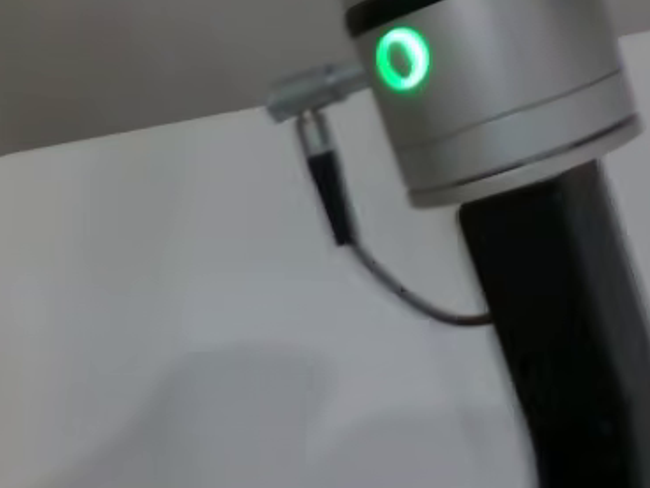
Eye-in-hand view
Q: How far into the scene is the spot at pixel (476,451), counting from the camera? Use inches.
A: 18.9
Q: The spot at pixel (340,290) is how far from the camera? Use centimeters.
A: 57.6
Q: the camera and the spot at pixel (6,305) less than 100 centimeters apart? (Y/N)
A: Y.
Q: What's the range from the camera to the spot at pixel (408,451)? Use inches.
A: 19.2
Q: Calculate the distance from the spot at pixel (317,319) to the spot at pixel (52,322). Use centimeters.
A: 14.9
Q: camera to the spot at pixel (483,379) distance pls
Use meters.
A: 0.512
